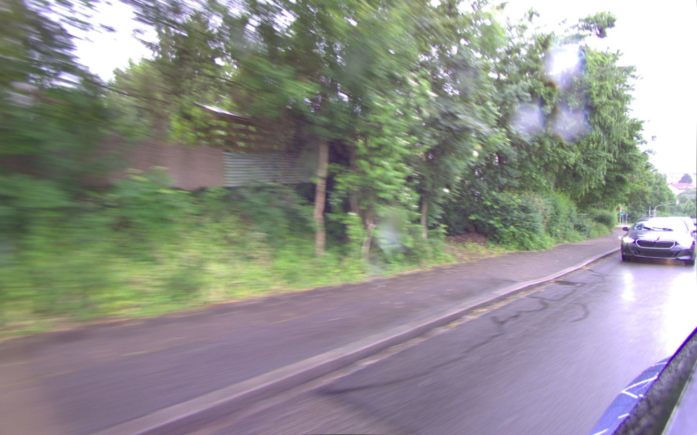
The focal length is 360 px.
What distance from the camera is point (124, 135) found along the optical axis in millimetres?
7678

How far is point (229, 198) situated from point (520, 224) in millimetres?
10635

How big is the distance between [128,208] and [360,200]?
4.75 m

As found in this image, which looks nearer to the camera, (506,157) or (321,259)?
(321,259)

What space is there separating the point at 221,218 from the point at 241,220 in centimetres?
52

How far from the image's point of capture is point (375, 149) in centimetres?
730

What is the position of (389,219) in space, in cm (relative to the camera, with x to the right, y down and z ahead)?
(101, 13, 795)

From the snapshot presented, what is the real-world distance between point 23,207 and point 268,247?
3.68 metres

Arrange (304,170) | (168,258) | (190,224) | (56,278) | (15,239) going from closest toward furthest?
1. (56,278)
2. (15,239)
3. (168,258)
4. (190,224)
5. (304,170)

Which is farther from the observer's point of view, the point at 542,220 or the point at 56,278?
the point at 542,220

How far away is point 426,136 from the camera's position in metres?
7.70

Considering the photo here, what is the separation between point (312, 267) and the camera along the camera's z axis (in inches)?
276

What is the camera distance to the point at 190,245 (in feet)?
22.5

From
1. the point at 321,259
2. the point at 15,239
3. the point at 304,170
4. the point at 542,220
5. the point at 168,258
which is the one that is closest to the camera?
the point at 15,239

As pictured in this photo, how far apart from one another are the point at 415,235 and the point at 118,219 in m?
6.34

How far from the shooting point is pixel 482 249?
41.1ft

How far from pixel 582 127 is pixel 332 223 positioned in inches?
540

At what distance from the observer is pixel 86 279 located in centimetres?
408

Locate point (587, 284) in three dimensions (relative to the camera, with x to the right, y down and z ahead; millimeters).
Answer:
(5378, 1514, 7964)

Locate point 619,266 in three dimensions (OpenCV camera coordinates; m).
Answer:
(8.37, 1.56, 10.92)

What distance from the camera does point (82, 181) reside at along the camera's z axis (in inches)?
237

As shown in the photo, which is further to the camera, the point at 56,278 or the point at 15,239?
the point at 15,239

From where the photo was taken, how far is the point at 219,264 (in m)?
6.57
